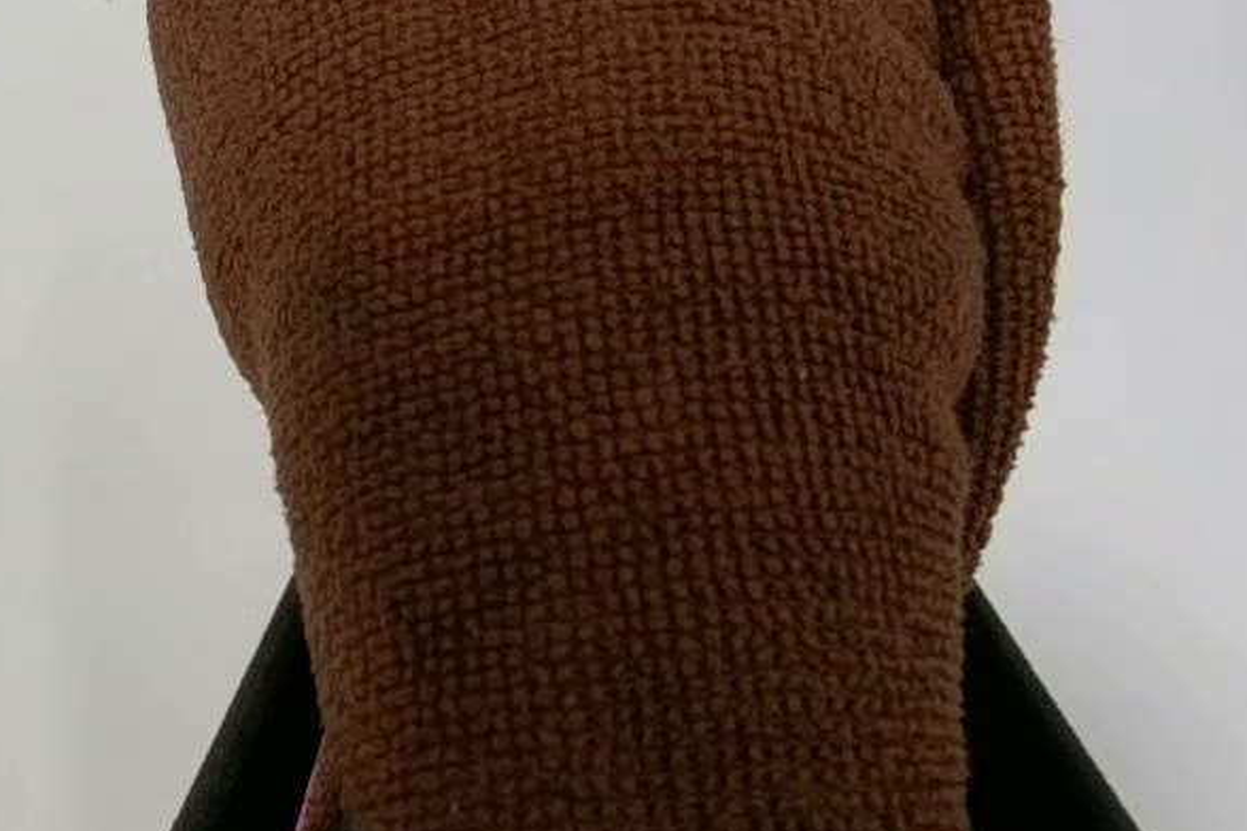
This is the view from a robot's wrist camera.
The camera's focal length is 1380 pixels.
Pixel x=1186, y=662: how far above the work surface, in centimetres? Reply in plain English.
Its height is 0.0 cm.
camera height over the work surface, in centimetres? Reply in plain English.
It's 24.2 cm up.
